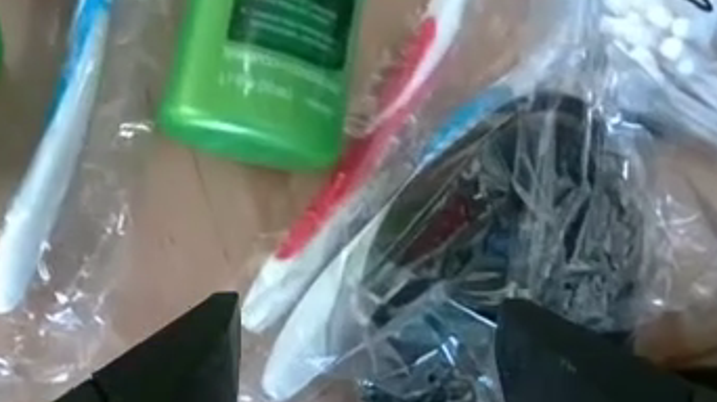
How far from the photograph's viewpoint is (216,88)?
132mm

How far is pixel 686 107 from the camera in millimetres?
196

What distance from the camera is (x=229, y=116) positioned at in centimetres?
13.2

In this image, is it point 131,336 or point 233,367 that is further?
point 131,336

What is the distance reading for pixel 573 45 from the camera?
173 millimetres

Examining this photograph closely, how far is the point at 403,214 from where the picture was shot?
15.5cm

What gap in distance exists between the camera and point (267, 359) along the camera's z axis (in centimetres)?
14.6

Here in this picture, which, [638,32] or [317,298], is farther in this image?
[638,32]

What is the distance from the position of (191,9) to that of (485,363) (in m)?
0.10

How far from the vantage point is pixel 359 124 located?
168mm

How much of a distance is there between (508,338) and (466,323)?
5.3cm

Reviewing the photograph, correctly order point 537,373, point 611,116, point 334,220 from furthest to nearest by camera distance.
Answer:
point 611,116 > point 334,220 > point 537,373

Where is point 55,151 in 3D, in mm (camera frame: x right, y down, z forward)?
(-62, -10, 134)

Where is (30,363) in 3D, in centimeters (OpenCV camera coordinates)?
(-6.6, 3.3, 13.1)

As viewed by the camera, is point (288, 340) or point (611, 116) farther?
point (611, 116)

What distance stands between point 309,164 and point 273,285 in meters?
0.03

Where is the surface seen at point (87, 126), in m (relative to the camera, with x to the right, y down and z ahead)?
(-0.057, -0.016, 0.140)

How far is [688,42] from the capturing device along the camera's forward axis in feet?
0.60

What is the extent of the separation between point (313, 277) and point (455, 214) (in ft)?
0.12

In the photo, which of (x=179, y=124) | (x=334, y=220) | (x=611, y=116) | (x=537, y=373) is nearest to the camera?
(x=537, y=373)

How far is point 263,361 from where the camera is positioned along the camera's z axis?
0.15 m

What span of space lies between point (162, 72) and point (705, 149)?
16.5 cm
